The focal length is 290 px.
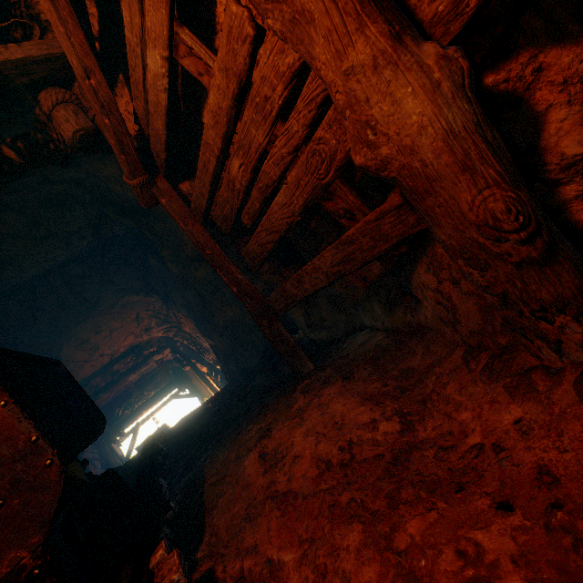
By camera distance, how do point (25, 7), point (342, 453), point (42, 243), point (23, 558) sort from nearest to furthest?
point (23, 558), point (342, 453), point (25, 7), point (42, 243)

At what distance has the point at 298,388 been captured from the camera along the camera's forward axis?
9.41 feet

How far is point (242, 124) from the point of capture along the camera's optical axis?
1.96 meters

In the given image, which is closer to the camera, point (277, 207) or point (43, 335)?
point (277, 207)

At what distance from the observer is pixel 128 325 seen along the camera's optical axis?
31.0ft

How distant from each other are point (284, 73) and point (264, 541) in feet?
8.29

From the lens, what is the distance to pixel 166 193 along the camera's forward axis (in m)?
3.28

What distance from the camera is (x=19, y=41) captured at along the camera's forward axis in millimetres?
2867

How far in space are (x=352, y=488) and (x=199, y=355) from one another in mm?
9960

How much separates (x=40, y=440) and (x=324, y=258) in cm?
186

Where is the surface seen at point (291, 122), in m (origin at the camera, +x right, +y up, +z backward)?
(0.00, 0.97, -1.68)

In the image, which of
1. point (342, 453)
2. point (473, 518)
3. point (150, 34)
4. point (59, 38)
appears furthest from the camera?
point (59, 38)

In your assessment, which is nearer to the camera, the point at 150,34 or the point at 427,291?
the point at 427,291

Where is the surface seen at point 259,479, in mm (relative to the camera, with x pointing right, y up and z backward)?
(-228, -1325, -2053)

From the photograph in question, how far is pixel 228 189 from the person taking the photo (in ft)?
8.36

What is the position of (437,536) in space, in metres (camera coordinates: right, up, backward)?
(0.49, -0.82, -0.98)

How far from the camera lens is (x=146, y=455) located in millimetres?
3699

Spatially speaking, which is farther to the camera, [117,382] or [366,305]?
[117,382]

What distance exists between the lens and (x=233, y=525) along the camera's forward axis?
6.30 feet

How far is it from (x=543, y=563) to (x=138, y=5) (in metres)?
3.41

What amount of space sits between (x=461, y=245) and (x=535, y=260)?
0.74 ft

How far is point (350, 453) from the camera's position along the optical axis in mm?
1754

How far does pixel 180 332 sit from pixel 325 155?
31.5 feet
